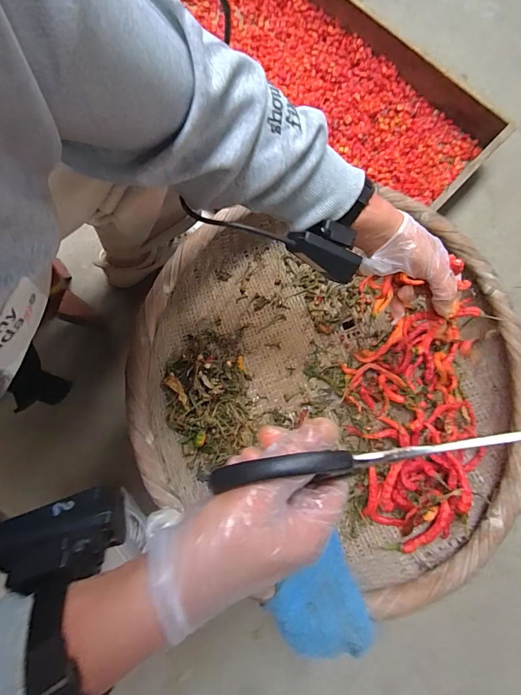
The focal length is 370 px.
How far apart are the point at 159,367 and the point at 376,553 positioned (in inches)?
14.97

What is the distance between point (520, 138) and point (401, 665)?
1.02m

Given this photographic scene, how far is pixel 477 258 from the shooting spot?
48.7cm

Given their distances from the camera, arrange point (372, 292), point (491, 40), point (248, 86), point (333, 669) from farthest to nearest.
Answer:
1. point (491, 40)
2. point (333, 669)
3. point (372, 292)
4. point (248, 86)

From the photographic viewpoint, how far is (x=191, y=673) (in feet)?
2.09

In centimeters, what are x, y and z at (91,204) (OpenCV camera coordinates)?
(-17.5, -15.2, 37.6)

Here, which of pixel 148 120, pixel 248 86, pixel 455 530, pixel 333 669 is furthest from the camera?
pixel 333 669

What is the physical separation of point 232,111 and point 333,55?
686mm

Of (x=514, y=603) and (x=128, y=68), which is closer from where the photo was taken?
(x=128, y=68)

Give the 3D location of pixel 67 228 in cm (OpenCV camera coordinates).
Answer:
(-20.7, -13.1, 39.2)

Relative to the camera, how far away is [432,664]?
62.8 cm

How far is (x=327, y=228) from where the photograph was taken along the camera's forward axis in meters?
0.31

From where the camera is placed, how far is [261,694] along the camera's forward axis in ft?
2.07

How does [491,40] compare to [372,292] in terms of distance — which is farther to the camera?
[491,40]

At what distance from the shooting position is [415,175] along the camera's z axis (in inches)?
26.69

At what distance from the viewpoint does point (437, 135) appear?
0.70 m

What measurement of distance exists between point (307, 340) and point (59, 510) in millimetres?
397

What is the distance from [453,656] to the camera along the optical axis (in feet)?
2.06

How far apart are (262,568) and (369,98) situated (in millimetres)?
839

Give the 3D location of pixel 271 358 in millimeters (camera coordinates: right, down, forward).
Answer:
(18, 12, 562)

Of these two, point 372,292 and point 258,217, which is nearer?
point 258,217

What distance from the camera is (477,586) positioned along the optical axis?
63.2 cm

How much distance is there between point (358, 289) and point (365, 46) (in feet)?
1.85
